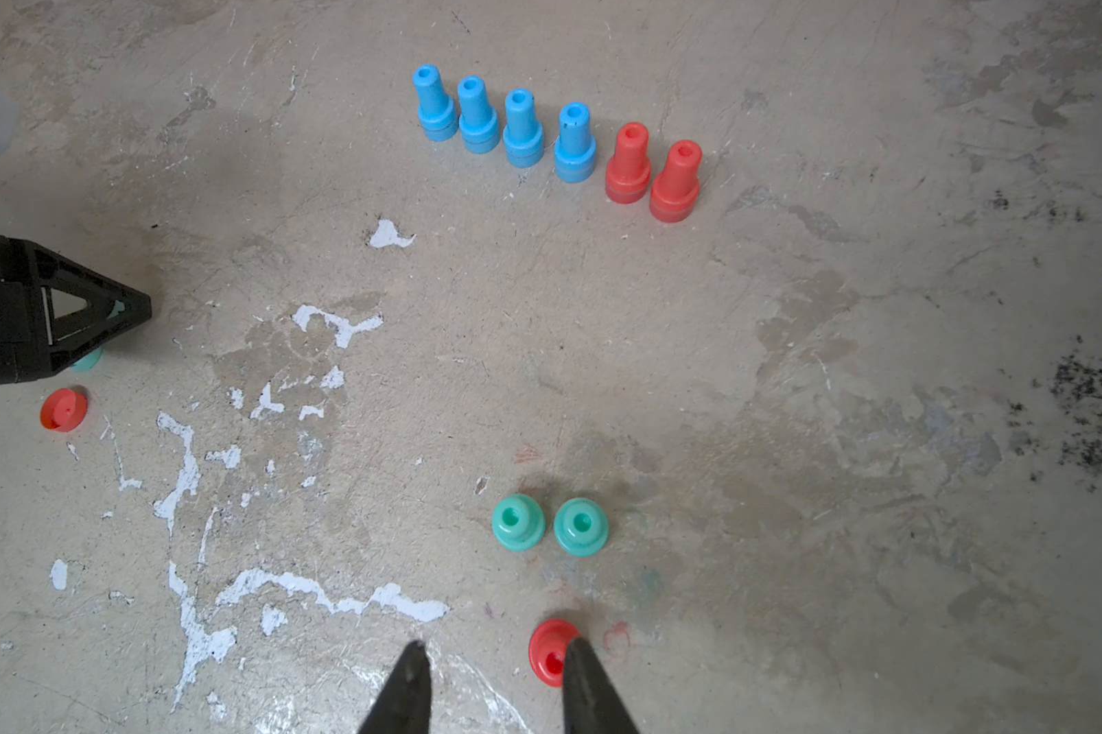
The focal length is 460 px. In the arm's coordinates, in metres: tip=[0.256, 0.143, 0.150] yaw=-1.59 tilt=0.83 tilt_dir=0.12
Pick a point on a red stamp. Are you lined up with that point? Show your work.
Red stamp: pixel (544, 649)
Going straight down, the gripper lands at: (537, 624)
Offset right in the picture ≈ 0.004 m
Offset up in the picture ≈ -0.007 m
Picture right, in the arm's axes = (cos(yaw), sin(yaw)) = (cos(-1.59), sin(-1.59)) = (-0.019, -1.000)
Picture up, in the arm's axes = (-sin(yaw), cos(yaw)) = (1.000, -0.019)
Move = offset right * picture right + offset up * picture up = 0.004 * (-0.019, -1.000) + (-0.007) * (1.000, -0.019) = (-0.007, -0.004) m
New position = tip + move = (0.256, 0.143) + (-0.007, -0.004) = (0.249, 0.139) m
Distance to move = sqrt((-0.007)^2 + (-0.004)^2) = 0.008 m
Lined up (within 0.02 m)? 0.008 < 0.02, so yes
